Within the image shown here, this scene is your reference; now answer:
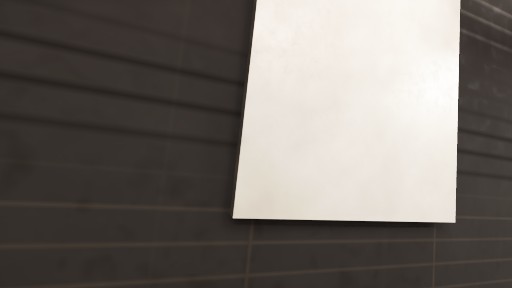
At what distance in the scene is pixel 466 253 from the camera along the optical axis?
709 millimetres

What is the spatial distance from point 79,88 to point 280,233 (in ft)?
1.88

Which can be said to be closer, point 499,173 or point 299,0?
point 299,0

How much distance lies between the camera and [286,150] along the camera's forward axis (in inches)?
19.21

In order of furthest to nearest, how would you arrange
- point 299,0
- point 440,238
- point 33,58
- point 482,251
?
point 482,251, point 440,238, point 299,0, point 33,58

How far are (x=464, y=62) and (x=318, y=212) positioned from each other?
858 mm

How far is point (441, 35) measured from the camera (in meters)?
0.67

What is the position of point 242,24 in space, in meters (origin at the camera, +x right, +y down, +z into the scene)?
(-0.036, -0.317, 0.514)

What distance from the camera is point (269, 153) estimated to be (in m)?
0.47

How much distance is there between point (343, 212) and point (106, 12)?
0.75 m

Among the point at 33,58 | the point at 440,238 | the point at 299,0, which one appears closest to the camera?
the point at 33,58

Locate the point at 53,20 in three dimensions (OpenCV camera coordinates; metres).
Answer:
(-0.419, -0.255, 0.401)

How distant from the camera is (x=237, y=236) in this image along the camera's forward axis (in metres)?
0.48

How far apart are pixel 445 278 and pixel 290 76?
2.872 ft

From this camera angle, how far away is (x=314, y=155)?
0.51m

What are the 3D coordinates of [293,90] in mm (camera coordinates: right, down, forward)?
(97, -138, 501)

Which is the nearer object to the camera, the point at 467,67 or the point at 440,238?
the point at 440,238

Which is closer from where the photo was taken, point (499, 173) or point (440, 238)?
point (440, 238)

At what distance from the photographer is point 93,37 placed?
0.42 m

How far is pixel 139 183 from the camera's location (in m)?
0.43

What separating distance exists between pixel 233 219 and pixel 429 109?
710 millimetres

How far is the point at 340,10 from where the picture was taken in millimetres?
555

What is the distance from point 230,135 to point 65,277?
43.9cm
